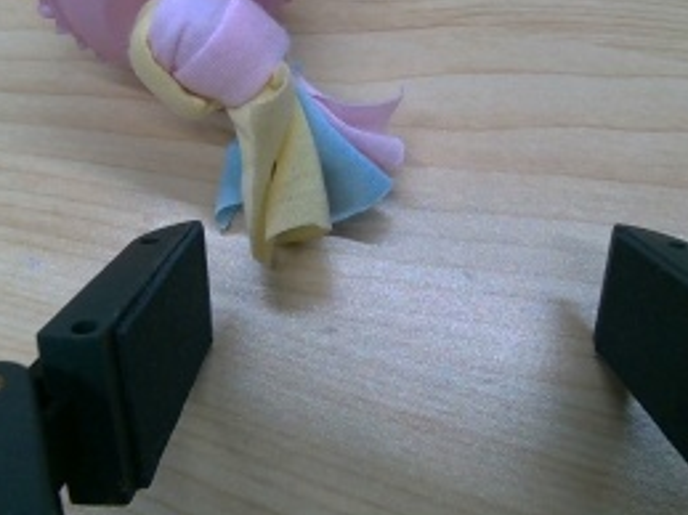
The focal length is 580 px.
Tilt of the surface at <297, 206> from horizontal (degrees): 14°
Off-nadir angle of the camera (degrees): 27°
